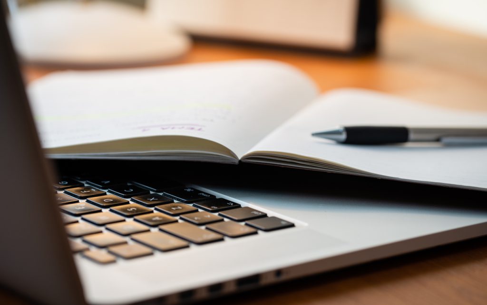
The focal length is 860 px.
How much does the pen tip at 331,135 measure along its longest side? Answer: approx. 1.8 centimetres
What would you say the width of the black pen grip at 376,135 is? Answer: approx. 0.9 centimetres
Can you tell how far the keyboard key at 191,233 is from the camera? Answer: approx. 36.1 centimetres
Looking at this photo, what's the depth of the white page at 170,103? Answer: approx. 49.6 centimetres
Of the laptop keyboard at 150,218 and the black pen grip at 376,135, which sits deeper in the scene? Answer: the black pen grip
